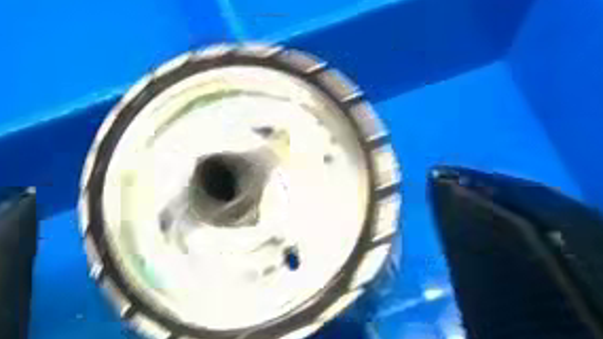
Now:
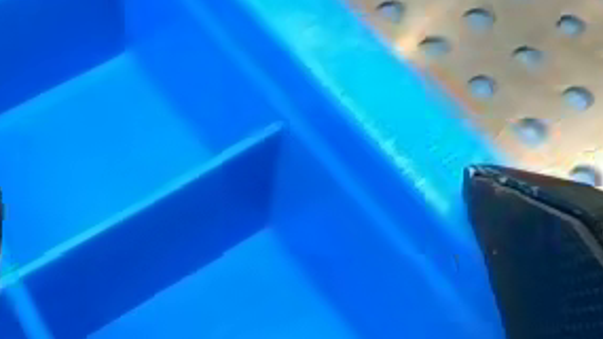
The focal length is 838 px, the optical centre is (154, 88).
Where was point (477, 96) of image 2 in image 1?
out of view
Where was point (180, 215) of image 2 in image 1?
out of view
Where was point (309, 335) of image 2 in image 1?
out of view
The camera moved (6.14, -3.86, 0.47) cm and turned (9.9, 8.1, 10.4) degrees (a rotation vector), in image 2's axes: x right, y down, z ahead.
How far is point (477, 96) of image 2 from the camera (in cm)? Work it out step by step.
Same point in image 1: out of view, so can't triangulate
Depth by eye ≈ 19.2 cm
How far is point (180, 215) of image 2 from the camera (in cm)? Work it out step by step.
Same point in image 1: out of view, so can't triangulate
Depth by eye ≈ 14.0 cm
